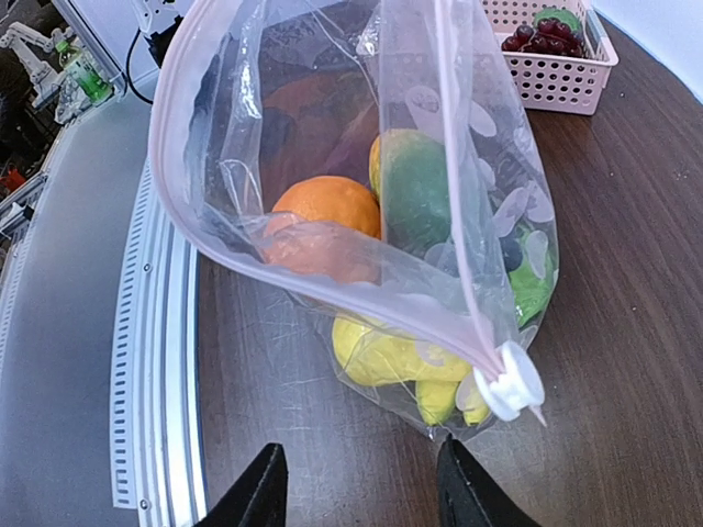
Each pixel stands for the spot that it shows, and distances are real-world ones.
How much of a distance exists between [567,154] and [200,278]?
42.0cm

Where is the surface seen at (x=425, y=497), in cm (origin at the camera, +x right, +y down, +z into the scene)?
(5.1, 17.7, 23.7)

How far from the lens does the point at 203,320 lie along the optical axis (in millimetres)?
359

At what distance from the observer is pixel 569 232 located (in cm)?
30.5

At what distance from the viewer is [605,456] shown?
0.697ft

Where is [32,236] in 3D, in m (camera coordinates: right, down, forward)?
(-0.664, -0.051, 0.559)

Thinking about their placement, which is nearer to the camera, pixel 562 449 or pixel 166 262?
pixel 562 449

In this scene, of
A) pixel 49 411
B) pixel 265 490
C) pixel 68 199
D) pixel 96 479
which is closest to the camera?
pixel 265 490

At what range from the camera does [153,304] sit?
1.263 ft

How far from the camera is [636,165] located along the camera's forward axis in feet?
1.036

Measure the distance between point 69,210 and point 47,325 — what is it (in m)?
0.238

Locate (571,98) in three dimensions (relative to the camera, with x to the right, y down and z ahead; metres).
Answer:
(0.243, -0.185, 0.346)

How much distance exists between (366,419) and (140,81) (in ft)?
2.945

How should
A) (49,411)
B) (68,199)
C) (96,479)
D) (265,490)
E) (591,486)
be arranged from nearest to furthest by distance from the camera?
(265,490) → (591,486) → (96,479) → (49,411) → (68,199)

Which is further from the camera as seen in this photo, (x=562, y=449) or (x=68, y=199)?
(x=68, y=199)

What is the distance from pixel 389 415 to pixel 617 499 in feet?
0.655

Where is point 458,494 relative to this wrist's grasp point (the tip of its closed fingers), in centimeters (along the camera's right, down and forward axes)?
(2.0, -0.5, -2.5)

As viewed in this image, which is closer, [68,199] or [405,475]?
[405,475]

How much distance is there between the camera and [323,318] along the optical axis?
12.72 inches

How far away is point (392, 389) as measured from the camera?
0.915ft

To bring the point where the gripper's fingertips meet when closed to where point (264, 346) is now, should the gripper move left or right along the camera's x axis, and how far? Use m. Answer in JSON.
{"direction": "left", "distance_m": 0.087}

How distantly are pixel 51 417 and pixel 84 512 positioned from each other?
5.54 inches

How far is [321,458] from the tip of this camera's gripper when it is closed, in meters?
0.207

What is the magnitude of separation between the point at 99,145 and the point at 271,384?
26.40 inches

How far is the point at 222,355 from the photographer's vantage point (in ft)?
1.096

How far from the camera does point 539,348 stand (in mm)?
267

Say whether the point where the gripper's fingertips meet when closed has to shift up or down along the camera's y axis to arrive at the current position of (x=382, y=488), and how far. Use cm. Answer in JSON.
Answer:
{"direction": "down", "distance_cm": 11.8}
